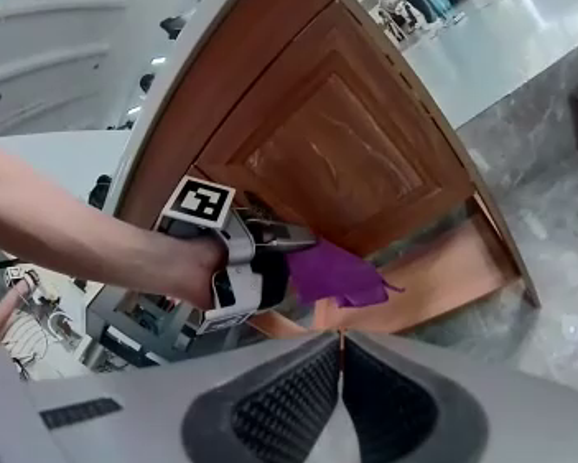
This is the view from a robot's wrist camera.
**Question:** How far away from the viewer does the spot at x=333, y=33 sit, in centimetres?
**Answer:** 20.2 cm

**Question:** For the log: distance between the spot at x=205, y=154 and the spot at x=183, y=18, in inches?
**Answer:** 56.2 in

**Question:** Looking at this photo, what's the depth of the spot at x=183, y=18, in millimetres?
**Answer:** 1118 mm

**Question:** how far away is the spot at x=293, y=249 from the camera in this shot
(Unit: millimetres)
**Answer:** 319 mm

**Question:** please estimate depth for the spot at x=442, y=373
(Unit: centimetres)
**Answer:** 6.3 cm

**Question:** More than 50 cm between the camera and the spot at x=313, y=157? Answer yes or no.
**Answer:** no

